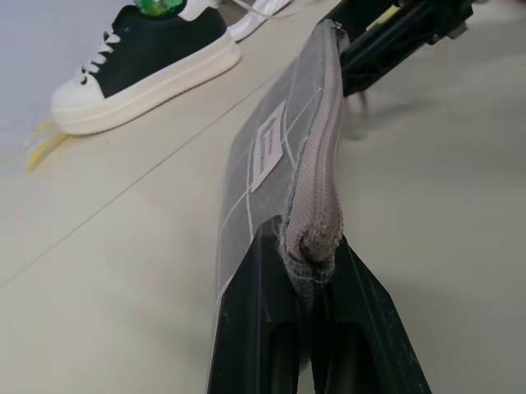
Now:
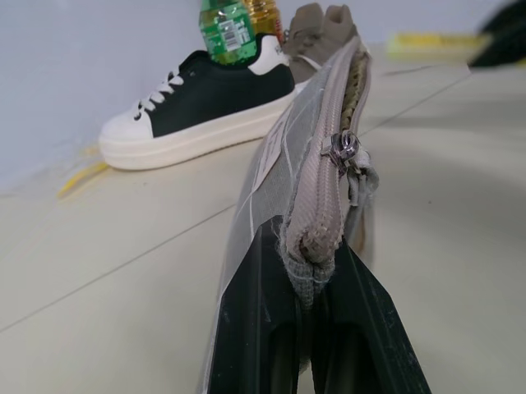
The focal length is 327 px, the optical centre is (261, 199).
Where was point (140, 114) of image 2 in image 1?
[85, 78]
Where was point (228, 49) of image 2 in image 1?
[156, 1]
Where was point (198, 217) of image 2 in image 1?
[162, 156]
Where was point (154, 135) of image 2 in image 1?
[105, 96]
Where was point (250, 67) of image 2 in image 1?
[180, 15]
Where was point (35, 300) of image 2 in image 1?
[39, 247]
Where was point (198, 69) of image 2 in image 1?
[131, 24]
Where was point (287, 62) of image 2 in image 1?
[215, 5]
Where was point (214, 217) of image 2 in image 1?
[176, 153]
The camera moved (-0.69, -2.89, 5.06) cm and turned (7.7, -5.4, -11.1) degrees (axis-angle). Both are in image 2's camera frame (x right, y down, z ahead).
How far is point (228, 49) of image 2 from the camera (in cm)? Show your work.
In image 1: (156, 1)
Lens distortion: small
Corrected for the turn = (156, 1) rotated by (-7.7, 5.4, 11.1) degrees = (227, 48)
Shift in x = 227 - 228 = -1 px, too small to triangulate
Depth ≈ 35.9 cm
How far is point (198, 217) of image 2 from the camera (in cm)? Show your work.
In image 1: (162, 156)
Lens distortion: small
Corrected for the turn = (162, 156) rotated by (-7.7, 5.4, 11.1) degrees = (201, 186)
Shift in y = 186 - 217 = -31 px
Pixels from centre = 186 - 199 = -13 px
Depth = (focal length × move down - pixels from centre × move ahead) / shift = (327 × (-2.89) - (-13) × 5.06) / (-31) = (-945.03 - (-65.78)) / (-31) = -879.25 / (-31) = 28.4 cm
